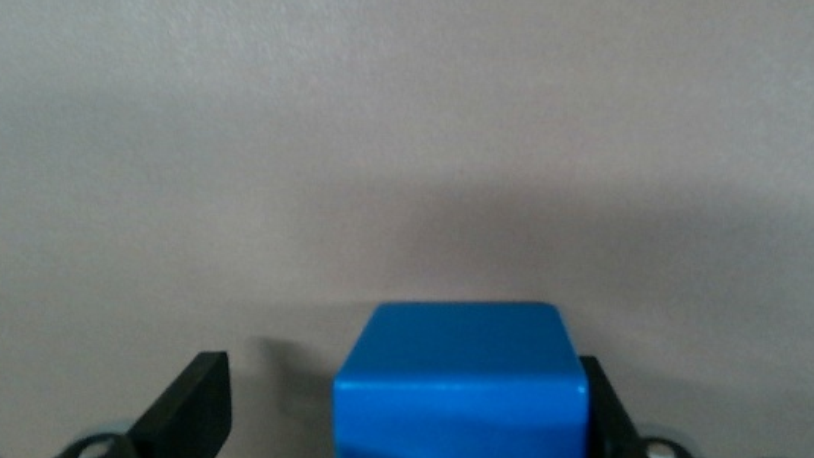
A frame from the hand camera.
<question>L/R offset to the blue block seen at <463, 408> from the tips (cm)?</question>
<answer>Measured sideways from the fingers, the position of the blue block seen at <463, 408> is 1.4 centimeters right.</answer>
